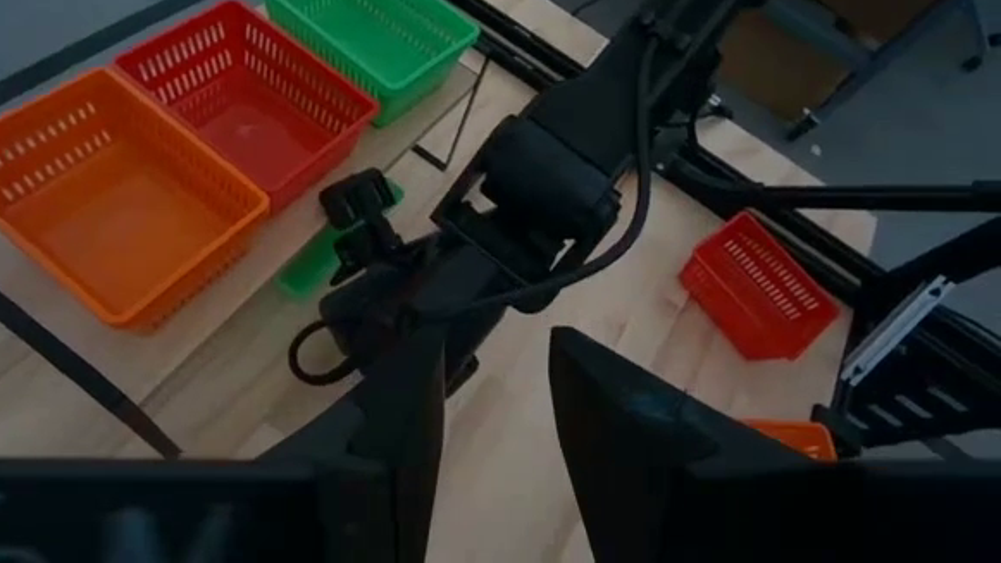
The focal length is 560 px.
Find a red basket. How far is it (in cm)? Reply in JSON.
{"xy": [765, 303], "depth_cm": 67.0}
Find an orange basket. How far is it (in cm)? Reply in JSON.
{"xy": [114, 198], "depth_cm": 37.7}
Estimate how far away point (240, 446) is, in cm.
46.4
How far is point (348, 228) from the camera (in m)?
0.411
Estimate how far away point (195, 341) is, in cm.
34.8
